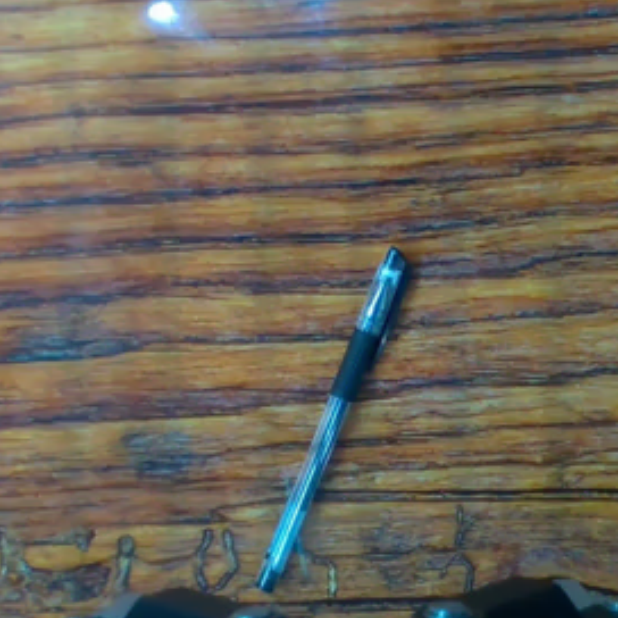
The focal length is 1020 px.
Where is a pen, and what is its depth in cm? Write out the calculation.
Location: (389, 285)
Endpoints: (272, 588), (402, 254)
Size in the image = sqrt((402 - 272)**2 + (588 - 254)**2) = 358 px
Actual size ~ 14.7 cm
Depth = focal length * actual size / size in the image = 1020 * 14.7 / 358 = 41.9 cm
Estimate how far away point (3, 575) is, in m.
0.420
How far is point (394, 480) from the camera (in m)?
0.424
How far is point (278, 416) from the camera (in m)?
0.423
